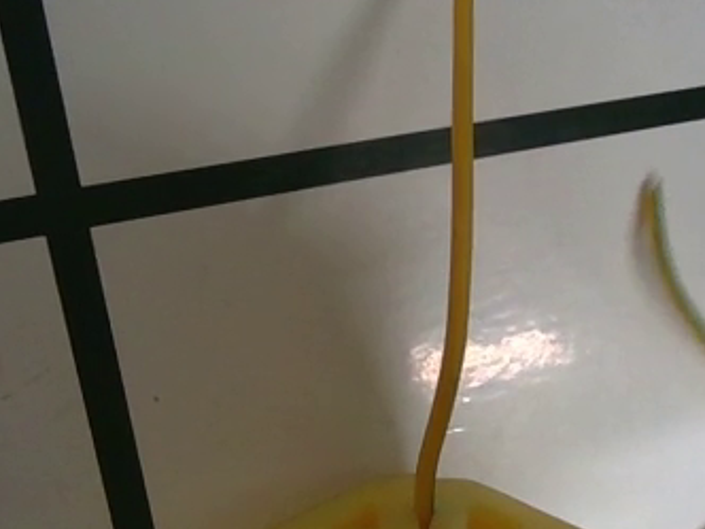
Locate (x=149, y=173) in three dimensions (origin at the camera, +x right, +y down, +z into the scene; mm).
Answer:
(-19, -9, 81)

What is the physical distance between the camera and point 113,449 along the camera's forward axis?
3.49 inches

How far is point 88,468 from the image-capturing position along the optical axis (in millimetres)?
88

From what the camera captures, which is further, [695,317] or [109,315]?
[695,317]

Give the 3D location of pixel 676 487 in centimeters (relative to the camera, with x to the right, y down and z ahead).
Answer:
(4.4, 3.0, 11.2)

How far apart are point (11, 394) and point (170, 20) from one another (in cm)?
3.9

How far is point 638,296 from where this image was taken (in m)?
0.101

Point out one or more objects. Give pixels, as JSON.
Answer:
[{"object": "yellow cable", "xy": [463, 126]}]

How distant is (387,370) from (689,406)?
4.3cm

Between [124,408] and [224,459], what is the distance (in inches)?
0.48

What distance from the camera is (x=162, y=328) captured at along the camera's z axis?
8.6 cm

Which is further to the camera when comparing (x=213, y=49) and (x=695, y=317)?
(x=695, y=317)

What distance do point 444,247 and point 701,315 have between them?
3.8 cm

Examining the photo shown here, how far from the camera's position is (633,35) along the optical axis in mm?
91

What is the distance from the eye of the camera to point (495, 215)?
3.65 inches

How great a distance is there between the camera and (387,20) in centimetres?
8.3

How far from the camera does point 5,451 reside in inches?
3.37
